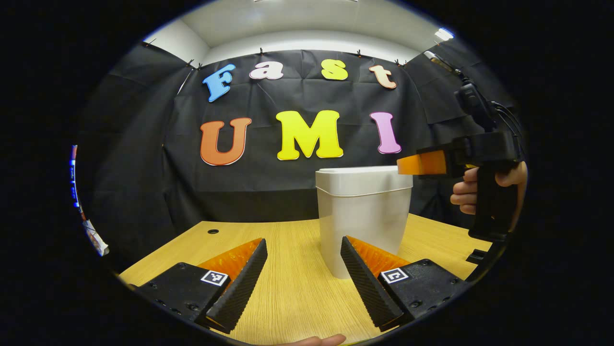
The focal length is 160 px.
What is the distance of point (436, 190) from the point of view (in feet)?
2.571

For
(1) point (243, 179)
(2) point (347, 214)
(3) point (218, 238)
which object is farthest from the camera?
(1) point (243, 179)

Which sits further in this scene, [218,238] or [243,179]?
[243,179]

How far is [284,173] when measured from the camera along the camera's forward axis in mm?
735

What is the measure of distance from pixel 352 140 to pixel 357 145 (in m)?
0.045

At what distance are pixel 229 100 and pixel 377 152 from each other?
0.884 meters

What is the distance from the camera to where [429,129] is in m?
0.749

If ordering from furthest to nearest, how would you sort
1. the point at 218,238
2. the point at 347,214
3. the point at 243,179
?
the point at 243,179
the point at 218,238
the point at 347,214

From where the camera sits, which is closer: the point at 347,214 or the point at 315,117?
the point at 347,214

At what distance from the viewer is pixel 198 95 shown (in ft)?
2.082

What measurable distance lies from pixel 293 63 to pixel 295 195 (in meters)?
0.966

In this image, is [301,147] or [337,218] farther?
[301,147]

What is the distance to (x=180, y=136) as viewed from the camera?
59.4 centimetres

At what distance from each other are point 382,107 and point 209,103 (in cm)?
102.1

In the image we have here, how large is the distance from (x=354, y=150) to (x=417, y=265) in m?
0.764

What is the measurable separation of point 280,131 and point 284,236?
559 mm

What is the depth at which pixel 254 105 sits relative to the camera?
2.359ft

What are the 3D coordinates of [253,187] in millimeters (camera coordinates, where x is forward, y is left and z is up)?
(700, 250, -60)

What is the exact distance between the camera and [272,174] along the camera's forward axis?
0.723 metres

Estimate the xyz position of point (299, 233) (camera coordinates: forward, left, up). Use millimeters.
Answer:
(575, 23, -262)

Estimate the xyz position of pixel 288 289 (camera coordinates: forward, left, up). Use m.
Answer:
(0.246, 0.037, -0.281)

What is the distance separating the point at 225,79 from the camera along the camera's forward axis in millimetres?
670

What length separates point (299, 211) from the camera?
0.742 meters
